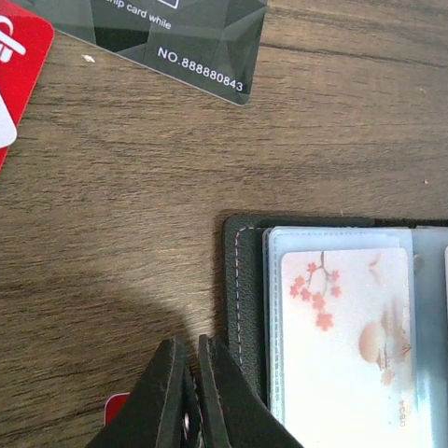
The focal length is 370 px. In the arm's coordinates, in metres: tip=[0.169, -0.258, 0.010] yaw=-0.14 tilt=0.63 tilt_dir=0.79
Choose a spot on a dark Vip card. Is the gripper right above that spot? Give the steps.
Dark Vip card: pixel (201, 42)
Going straight down, the gripper lands at: (185, 356)
Error right in the image ≈ 0.005 m
Error up in the image ≈ 0.089 m
Image right, in the arm's axes = (cos(yaw), sin(yaw)) = (cos(-0.14), sin(-0.14)) = (0.990, -0.140)
Image up, in the arm's axes = (-sin(yaw), cos(yaw)) = (0.140, 0.990)
Move = error right * image right + error up * image up = 0.005 * (0.990, -0.140) + 0.089 * (0.140, 0.990) = (0.017, 0.087) m
New position = tip + move = (0.169, -0.258) + (0.017, 0.087) = (0.186, -0.171) m
Length of the move = sqrt(0.017^2 + 0.087^2) = 0.089 m
Lined up (within 0.02 m)? 0.089 >= 0.02, so no
